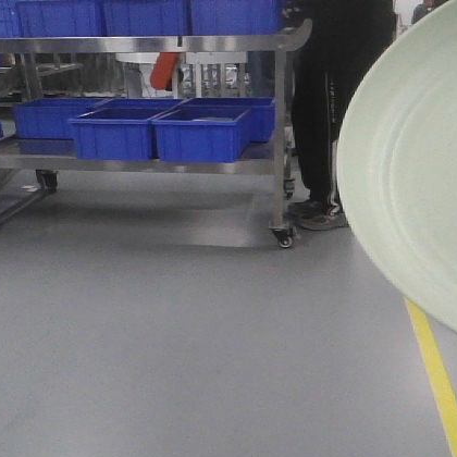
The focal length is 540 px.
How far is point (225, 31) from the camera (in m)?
2.140
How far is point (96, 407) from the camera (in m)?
1.469
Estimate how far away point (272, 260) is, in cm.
226.7
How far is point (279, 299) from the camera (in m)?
1.955
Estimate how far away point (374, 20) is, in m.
2.179
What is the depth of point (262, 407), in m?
1.440
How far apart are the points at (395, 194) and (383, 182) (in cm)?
0.9
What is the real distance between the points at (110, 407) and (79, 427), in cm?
10.3
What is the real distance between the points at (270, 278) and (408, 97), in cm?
186.5
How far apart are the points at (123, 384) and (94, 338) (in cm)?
28.5
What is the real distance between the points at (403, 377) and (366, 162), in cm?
138.7
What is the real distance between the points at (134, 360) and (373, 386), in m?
0.711
